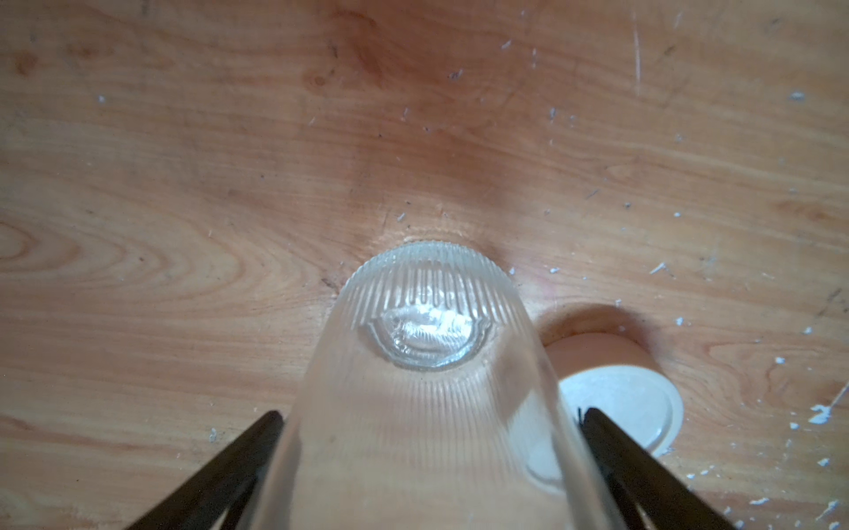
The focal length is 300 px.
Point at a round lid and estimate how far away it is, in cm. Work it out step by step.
Pixel: (611, 378)
Endpoints: (548, 353), (682, 417)
Size in pixels = √((682 − 548)² + (417 − 353)²) = 148 px
True size ≈ 6.6 cm
Distance = focal length × true size ÷ size in pixels = 300 × 6.6 ÷ 148 = 13.4 cm
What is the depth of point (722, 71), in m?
0.10
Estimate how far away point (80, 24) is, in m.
0.10
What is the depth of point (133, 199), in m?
0.12
